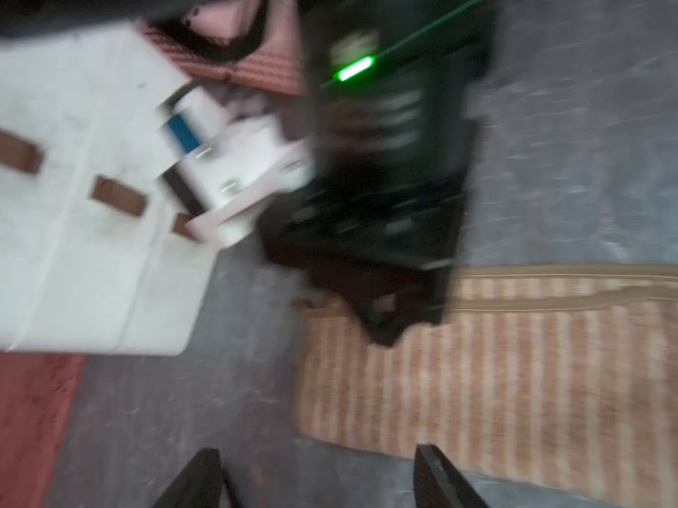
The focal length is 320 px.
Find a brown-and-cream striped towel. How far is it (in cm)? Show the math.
Position in the image: (573, 383)
Edges: (523, 481), (570, 265)
Span in the image = √((570 - 523)² + (481 - 265)²) = 221 px
True span ≈ 13.0 cm
Distance from the camera = focal length · true span / span in the image = 320 · 13.0 / 221 = 18.8 cm
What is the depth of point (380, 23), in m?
0.077
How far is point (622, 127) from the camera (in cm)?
20.9
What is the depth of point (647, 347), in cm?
18.3
